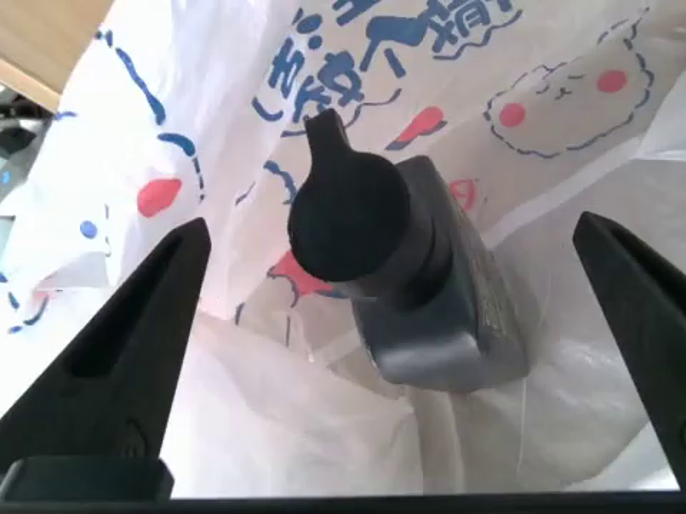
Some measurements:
Would you say the black cap located at (352,217) lies more than 9.3 in from where the camera is? True or false? False
Say the depth of the bag located at (583,99). Report lengths in inches. 8.4 in
Find the depth of the point at (629,246). Report lengths in inches. 3.9 in
I need to know if the point at (399,290) is closer than 2 in to the camera. True or false? False
depth of the point at (63,32)
Report lengths in inches. 16.6 in
